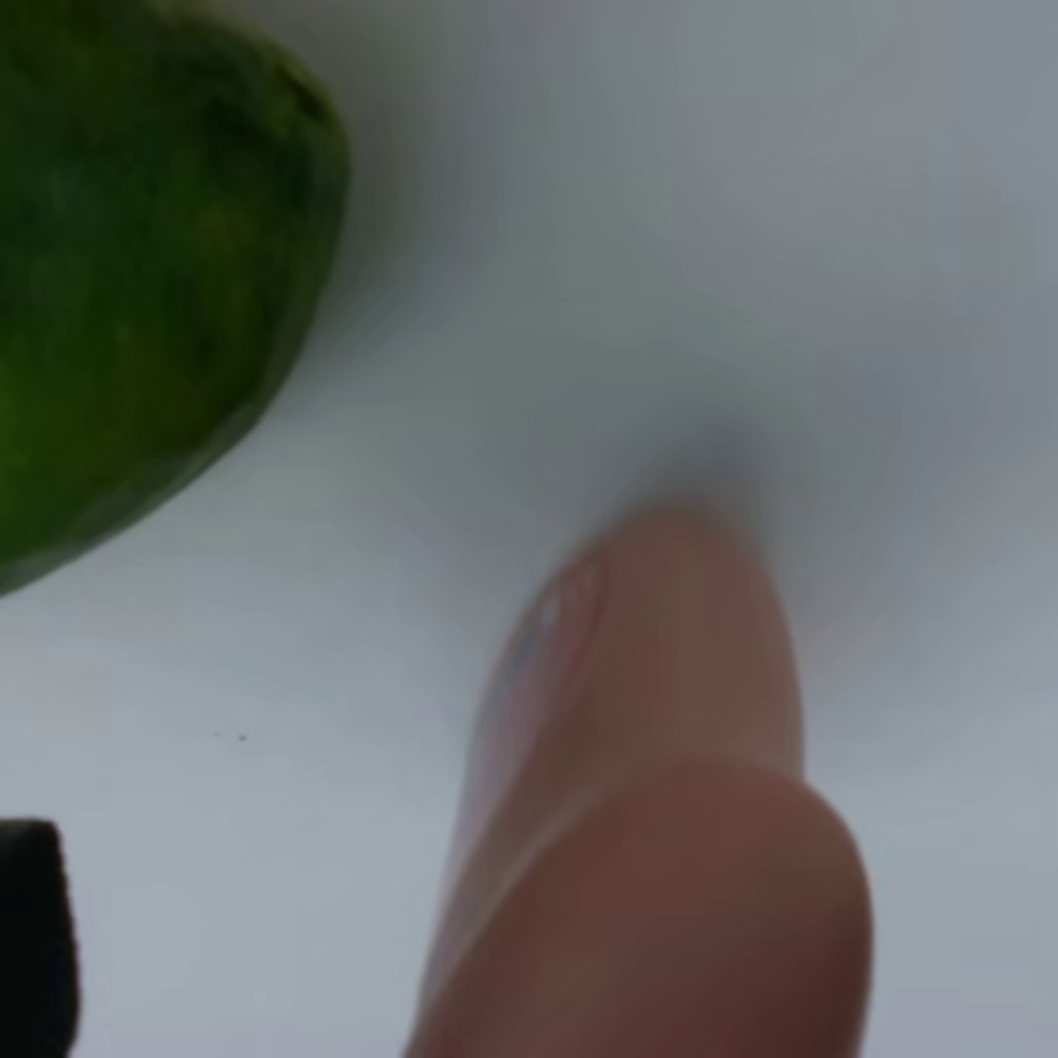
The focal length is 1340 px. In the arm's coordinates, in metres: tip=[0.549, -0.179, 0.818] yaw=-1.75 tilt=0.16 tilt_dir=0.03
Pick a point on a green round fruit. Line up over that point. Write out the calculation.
Green round fruit: at (87, 192)
Where the gripper would land: (568, 866)
Offset right in the picture ≈ -0.044 m
Offset up in the picture ≈ 0.058 m
Picture right, in the arm's axes = (cos(yaw), sin(yaw)) = (cos(-1.75), sin(-1.75)) = (-0.178, -0.984)
Picture up, in the arm's axes = (-sin(yaw), cos(yaw)) = (0.984, -0.178)
Move = offset right × picture right + offset up × picture up = -0.044 × (-0.178, -0.984) + 0.058 × (0.984, -0.178) = (0.065, 0.033) m
New position = tip + move = (0.549, -0.179) + (0.065, 0.033) = (0.614, -0.146) m
Length of the move = √(0.065² + 0.033²) = 0.073 m
Already lined up (within 0.02 m)? 0.073 ≥ 0.02, so no
